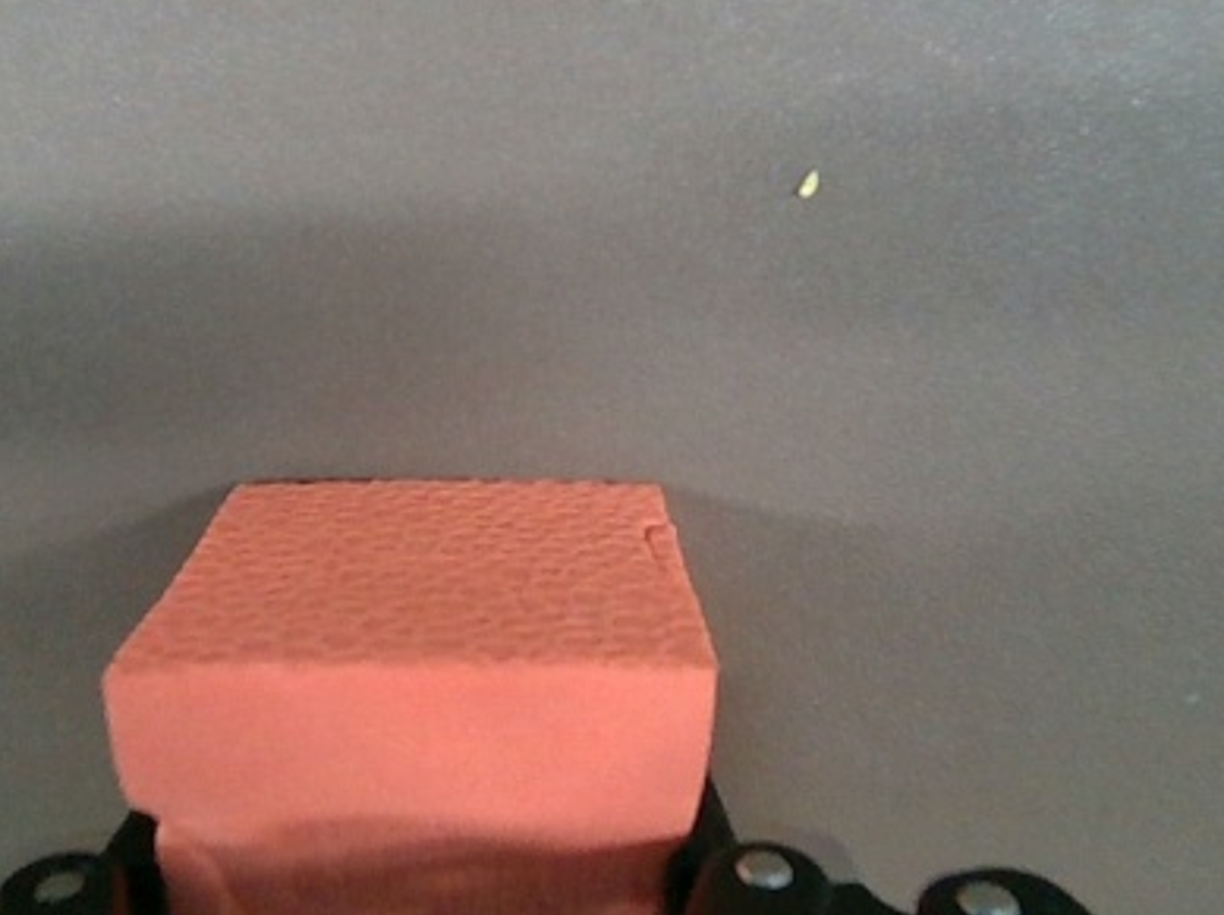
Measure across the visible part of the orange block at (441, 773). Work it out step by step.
Actual size ≈ 5.7 cm
Edges: (121, 773), (703, 773)
Size in pixels = 703 − 121 = 582 px
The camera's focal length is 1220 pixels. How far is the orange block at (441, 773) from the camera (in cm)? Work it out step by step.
Depth = focal length × actual size ÷ size in pixels = 1220 × 5.7 ÷ 582 = 11.9 cm
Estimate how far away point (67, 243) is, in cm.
16.3
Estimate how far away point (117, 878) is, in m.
0.115
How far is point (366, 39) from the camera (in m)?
0.156
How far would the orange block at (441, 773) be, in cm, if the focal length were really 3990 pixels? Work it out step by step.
Depth = focal length × actual size ÷ size in pixels = 3990 × 5.7 ÷ 582 = 39.1 cm
